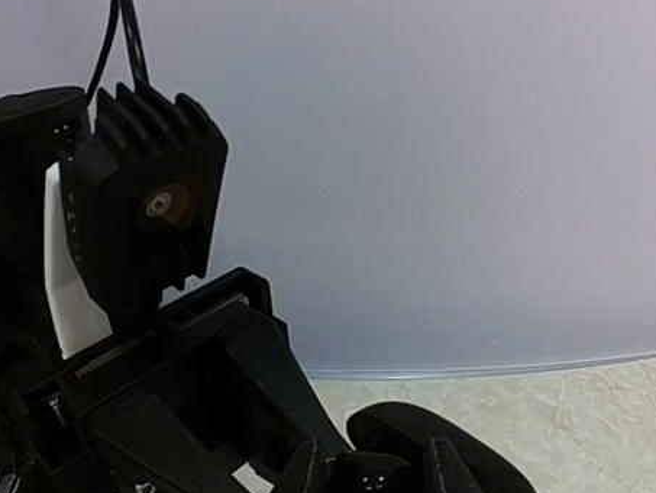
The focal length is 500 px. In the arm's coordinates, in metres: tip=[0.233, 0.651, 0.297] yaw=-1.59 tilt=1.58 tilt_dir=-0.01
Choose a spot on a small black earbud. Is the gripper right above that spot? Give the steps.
Small black earbud: at (372, 487)
Where the gripper would land: (373, 461)
Gap right in the image ≈ 0.000 m
Gap up in the image ≈ -0.011 m
Image right, in the arm's axes = (cos(yaw), sin(yaw)) = (cos(-1.59), sin(-1.59)) = (-0.019, -1.000)
Image up, in the arm's axes = (-sin(yaw), cos(yaw)) = (1.000, -0.019)
Move = gap right × image right + gap up × image up = 0.000 × (-0.019, -1.000) + (-0.011) × (1.000, -0.019) = (-0.011, 0.000) m
Goal = tip + move = (0.233, 0.651) + (-0.011, 0.000) = (0.222, 0.651) m
Length of the move = √((-0.011)² + 0.000²) = 0.011 m
Lined up (within 0.02 m)? 0.011 < 0.02, so yes
